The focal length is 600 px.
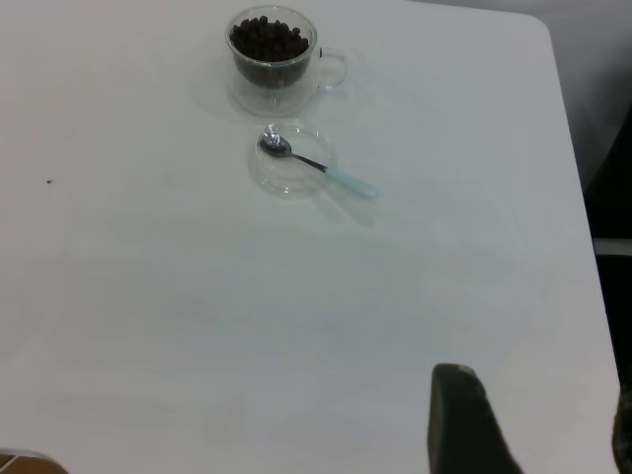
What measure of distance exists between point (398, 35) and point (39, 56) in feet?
1.286

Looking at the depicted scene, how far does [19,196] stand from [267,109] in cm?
24.9

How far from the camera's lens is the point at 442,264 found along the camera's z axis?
0.540m

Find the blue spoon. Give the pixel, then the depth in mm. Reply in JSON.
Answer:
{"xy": [316, 165], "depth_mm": 587}

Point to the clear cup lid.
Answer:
(285, 177)

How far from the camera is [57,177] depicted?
55.9 centimetres

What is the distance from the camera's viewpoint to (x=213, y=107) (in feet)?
2.028

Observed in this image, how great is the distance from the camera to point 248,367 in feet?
1.562

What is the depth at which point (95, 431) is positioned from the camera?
443 mm

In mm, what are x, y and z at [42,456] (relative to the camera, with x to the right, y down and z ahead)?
(-191, 153, 431)

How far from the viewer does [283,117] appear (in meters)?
0.618

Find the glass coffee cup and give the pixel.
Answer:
(272,54)

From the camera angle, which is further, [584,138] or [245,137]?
[584,138]

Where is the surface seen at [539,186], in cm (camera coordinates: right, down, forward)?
(22.5, -5.6, 59.4)

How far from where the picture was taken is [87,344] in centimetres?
47.8

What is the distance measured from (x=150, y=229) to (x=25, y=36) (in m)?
0.290

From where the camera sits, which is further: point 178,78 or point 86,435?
point 178,78

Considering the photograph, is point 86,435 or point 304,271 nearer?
point 86,435

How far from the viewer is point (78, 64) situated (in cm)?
63.5

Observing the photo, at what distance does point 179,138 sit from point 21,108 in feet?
0.522
